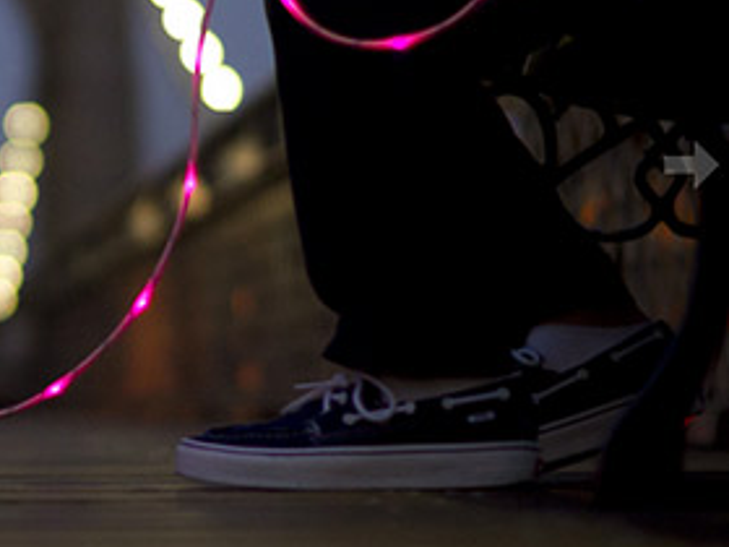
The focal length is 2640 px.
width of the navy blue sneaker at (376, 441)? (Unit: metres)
0.09 meters
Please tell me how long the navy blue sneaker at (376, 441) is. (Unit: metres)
0.27 meters
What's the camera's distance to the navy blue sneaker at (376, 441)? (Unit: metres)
2.02 meters
